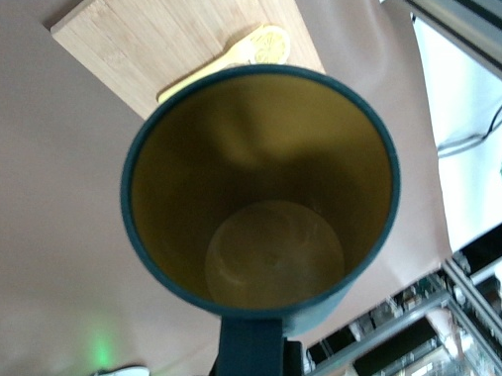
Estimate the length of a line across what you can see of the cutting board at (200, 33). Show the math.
Actual size ≈ 25.8 cm
Endpoints: (83, 64), (297, 9)
Size in the image = √((297 − 83)² + (64 − 9)²) = 221 px
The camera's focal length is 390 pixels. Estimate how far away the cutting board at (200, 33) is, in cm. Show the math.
Distance from the camera = focal length × actual size ÷ size in the image = 390 × 25.8 ÷ 221 = 45.5 cm
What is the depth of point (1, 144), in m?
0.457
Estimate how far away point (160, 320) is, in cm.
92.1
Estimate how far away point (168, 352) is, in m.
1.075
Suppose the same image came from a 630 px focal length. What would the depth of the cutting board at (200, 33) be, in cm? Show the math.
Distance from the camera = focal length × actual size ÷ size in the image = 630 × 25.8 ÷ 221 = 73.5 cm
